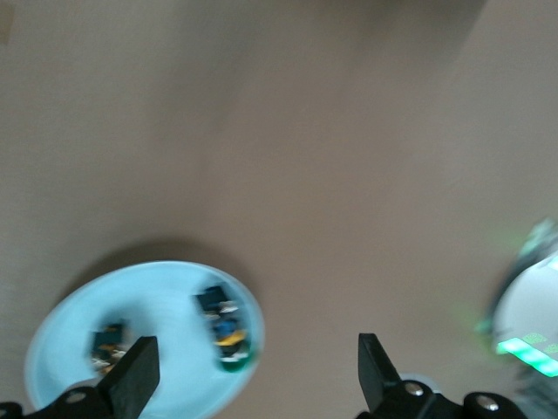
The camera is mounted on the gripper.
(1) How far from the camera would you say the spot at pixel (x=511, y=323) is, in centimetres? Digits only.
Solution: 49.7
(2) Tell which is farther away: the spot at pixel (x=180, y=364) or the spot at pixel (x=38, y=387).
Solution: spot at pixel (x=180, y=364)
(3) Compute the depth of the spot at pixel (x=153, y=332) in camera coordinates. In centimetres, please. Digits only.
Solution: 30.0
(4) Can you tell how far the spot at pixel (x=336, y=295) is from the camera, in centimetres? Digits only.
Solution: 37.7
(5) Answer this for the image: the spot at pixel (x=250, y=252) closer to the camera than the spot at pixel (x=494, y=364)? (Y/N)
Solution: Y
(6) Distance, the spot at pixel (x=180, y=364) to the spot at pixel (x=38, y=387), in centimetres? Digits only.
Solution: 11.1
